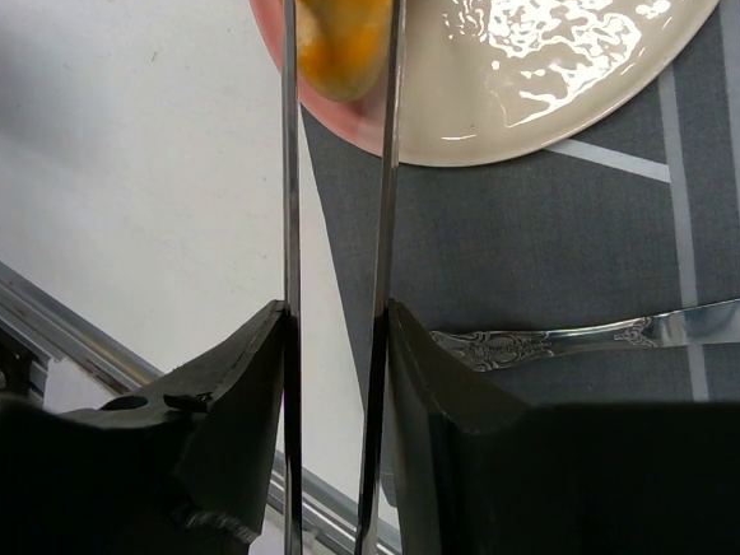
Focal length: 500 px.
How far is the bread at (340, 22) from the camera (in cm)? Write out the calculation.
True size ≈ 3.5 cm
Opposite edges: (297, 22), (389, 22)
Size in the image = 389 - 297 = 92 px
Depth = focal length · true size / size in the image = 500 · 3.5 / 92 = 19.0 cm
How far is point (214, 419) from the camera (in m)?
0.075
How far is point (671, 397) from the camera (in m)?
0.210
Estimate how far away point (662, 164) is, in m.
0.194
